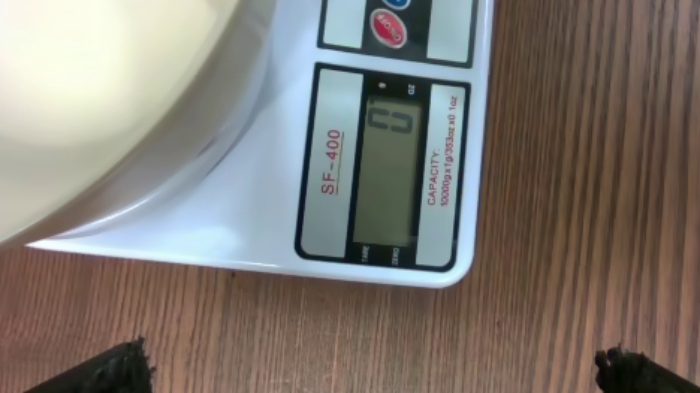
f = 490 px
**camera to the spot at pixel (100, 192) longer than camera to the spot at pixel (38, 192)?**
no

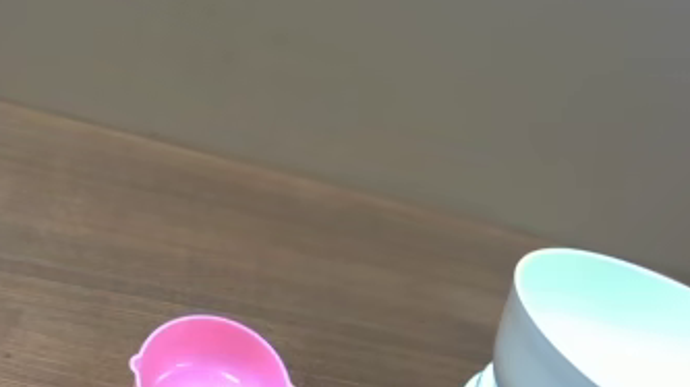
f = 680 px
**camera to the spot at pixel (79, 282) longer than camera to the spot at pixel (233, 197)?**
no

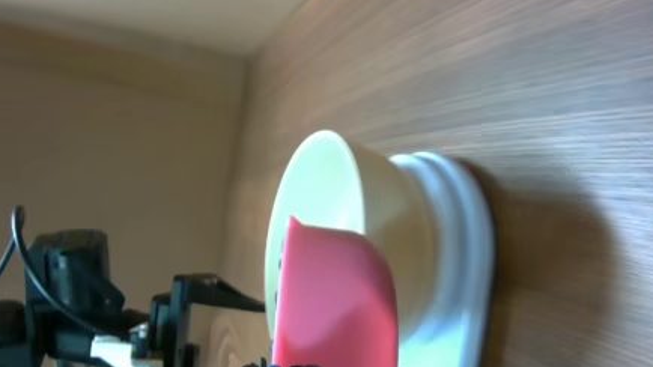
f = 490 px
**camera to the spot at pixel (512, 286) longer than camera to the spot at pixel (238, 112)?**
no

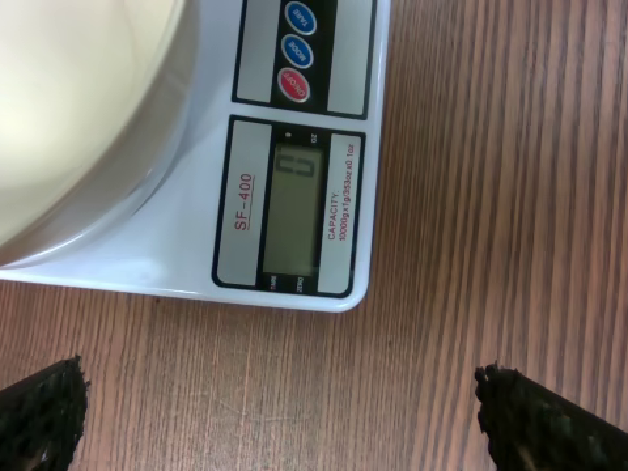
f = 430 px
**camera to the spot at pixel (382, 209) longer than camera to the spot at pixel (132, 287)?**
yes

